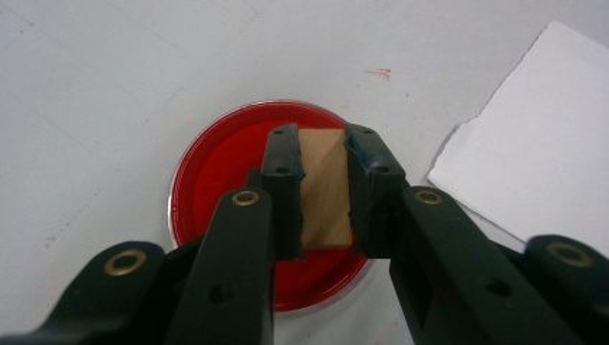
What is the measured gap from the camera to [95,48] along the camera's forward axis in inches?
5.65

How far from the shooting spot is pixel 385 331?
0.373ft

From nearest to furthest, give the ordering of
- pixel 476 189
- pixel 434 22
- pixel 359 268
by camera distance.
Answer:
pixel 359 268 → pixel 476 189 → pixel 434 22

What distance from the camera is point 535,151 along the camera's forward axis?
5.23 inches

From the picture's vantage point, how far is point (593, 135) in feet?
0.45

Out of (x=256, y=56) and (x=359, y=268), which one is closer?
(x=359, y=268)

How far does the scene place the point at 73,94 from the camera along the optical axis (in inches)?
5.39

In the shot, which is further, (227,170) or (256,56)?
(256,56)

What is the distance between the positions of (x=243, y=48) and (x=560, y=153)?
14.8 centimetres

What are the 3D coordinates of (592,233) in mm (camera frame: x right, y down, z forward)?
(115, 24, 124)

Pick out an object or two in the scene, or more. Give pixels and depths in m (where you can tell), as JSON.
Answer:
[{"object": "small wooden block", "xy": [325, 189]}, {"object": "paper", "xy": [536, 144], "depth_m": 0.134}]

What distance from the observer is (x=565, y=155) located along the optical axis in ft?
0.43

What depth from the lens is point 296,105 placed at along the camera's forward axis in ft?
0.40

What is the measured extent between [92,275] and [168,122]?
0.09 m

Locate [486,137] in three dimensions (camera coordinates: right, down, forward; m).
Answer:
(0.078, -0.015, 0.134)

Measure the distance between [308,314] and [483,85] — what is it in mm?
125

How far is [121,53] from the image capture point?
0.14 meters

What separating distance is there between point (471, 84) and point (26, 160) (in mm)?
195
